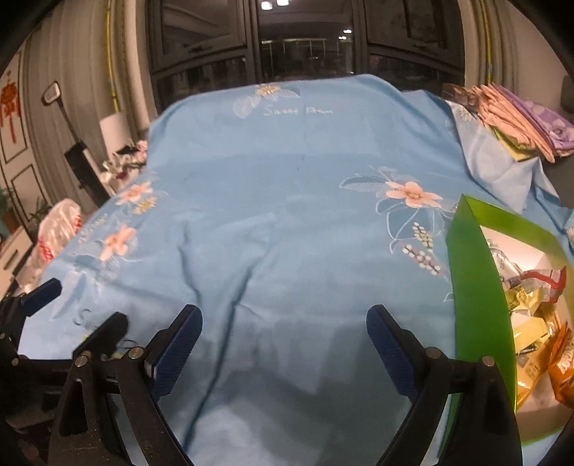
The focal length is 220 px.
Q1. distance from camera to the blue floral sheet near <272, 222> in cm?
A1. Somewhere near 29.3 cm.

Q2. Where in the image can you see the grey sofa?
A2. This image doesn't seem to have a grey sofa in it.

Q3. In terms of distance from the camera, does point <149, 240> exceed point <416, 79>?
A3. no

